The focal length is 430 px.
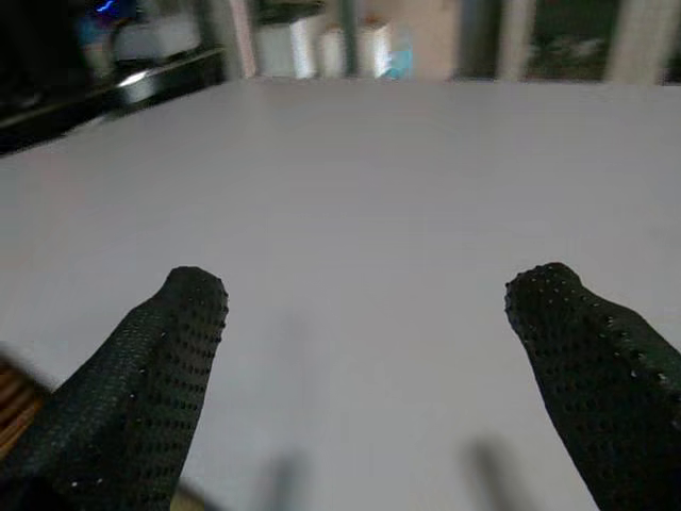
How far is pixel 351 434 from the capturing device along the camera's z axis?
0.612 feet

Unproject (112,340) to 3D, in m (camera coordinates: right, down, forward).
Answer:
(-0.036, 0.014, 0.068)

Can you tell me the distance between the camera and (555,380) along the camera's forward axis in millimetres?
84

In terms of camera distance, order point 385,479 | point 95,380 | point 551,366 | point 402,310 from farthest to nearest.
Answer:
point 402,310 > point 385,479 > point 551,366 > point 95,380

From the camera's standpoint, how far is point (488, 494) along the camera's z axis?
0.160m

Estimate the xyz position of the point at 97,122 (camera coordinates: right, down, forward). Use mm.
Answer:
(-596, -315, 1058)

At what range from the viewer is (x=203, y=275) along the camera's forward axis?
3.55 inches

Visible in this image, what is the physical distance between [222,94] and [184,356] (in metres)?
0.870

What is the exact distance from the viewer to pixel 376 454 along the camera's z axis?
178 mm

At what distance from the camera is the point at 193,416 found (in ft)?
0.265

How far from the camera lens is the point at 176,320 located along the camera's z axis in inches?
2.89

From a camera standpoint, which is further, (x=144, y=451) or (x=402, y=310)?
(x=402, y=310)

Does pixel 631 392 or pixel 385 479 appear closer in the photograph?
pixel 631 392

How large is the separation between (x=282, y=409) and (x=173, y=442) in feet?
0.442

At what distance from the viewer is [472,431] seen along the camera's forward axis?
181 millimetres

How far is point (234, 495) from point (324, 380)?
0.209 ft

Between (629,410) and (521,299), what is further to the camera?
(521,299)

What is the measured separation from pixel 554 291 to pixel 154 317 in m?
0.074

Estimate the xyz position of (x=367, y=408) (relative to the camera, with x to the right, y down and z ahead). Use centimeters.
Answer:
(1.3, 7.2, 19.7)

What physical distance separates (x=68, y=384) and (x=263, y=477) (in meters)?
0.134

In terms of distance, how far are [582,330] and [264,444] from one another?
152 millimetres

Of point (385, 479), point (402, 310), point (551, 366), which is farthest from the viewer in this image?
point (402, 310)

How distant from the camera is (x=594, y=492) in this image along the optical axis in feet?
0.245
